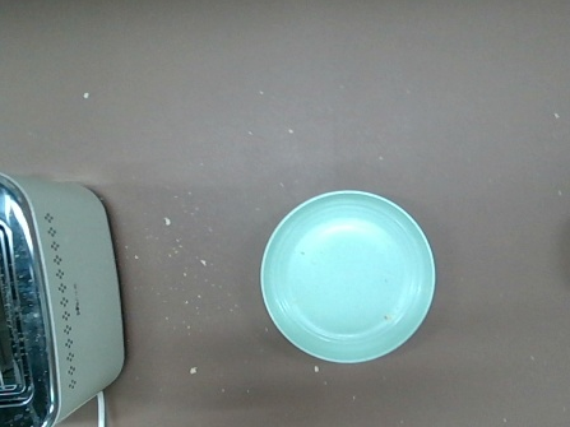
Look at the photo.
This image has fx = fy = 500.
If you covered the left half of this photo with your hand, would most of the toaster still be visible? no
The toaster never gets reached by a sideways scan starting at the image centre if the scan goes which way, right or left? right
